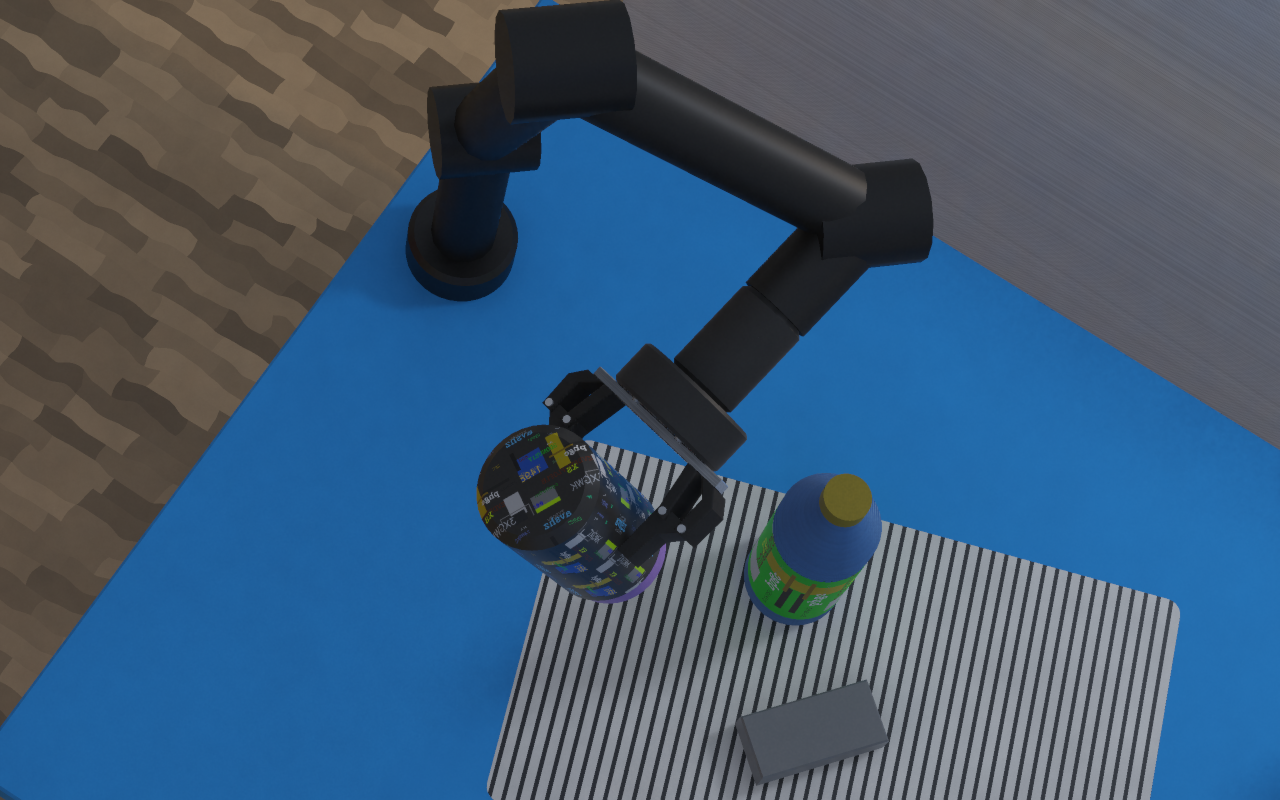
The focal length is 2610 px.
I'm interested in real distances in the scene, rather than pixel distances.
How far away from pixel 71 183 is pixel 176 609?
3.927ft

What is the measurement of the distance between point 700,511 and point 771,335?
0.336ft

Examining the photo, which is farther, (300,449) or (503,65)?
(300,449)

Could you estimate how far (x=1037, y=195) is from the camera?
84.10 inches

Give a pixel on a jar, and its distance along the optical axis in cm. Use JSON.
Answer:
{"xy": [566, 513], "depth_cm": 134.4}

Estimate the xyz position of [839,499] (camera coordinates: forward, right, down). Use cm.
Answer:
(157.4, 12.0, 6.0)

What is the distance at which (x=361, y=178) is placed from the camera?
9.236 ft

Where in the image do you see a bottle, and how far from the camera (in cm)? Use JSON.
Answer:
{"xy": [813, 548], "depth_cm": 160.2}

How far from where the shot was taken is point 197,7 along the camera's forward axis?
285.9 centimetres

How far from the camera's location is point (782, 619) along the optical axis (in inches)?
67.42

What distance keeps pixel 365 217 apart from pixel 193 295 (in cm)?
20.3

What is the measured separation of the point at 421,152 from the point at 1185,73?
1.136 meters

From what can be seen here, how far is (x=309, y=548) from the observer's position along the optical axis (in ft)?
5.555

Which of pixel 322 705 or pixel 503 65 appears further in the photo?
pixel 322 705

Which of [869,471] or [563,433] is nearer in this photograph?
[563,433]

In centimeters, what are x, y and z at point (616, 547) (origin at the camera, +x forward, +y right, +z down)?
(139.2, -1.3, 7.9)

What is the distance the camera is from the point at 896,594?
5.706 feet

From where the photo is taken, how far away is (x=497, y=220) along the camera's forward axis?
5.591 ft

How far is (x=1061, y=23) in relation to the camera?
1.925 m
